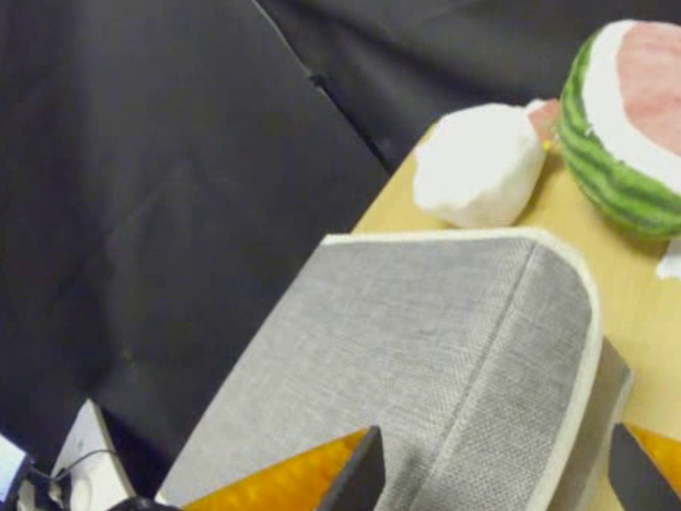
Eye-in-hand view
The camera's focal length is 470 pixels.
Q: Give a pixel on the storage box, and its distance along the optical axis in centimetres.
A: (437, 421), 16.1 centimeters
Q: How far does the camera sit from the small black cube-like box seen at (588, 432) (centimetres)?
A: This photo doesn't show any small black cube-like box.
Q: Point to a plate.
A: I can't see the plate here.
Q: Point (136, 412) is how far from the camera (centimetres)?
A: 100.5 centimeters
